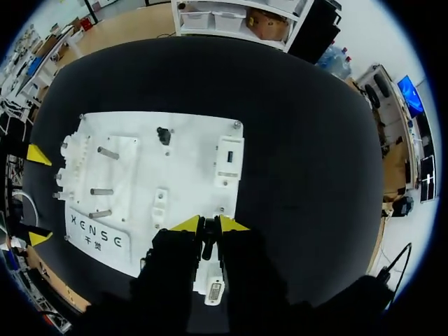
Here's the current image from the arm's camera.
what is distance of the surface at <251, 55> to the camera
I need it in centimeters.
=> 23.1
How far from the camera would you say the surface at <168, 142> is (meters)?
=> 0.166
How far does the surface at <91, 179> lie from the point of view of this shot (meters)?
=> 0.168
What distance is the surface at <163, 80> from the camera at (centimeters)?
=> 21.0
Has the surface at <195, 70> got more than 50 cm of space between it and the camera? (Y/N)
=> N.
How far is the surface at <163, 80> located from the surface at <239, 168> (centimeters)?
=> 19.1
